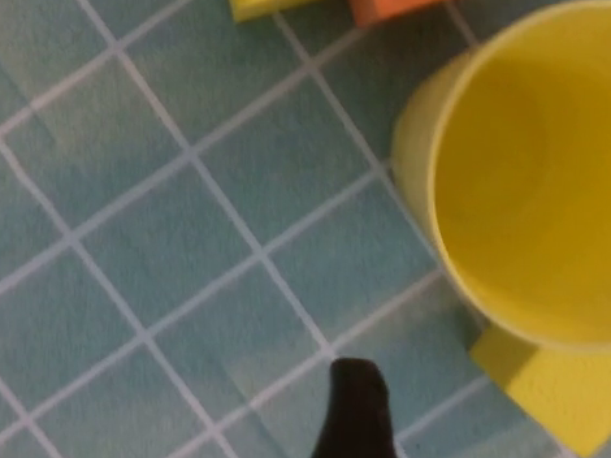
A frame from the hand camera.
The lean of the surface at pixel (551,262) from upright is 9°.
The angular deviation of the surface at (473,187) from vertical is 88°.
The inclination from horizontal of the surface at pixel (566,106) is 81°.
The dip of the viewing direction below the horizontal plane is 81°.
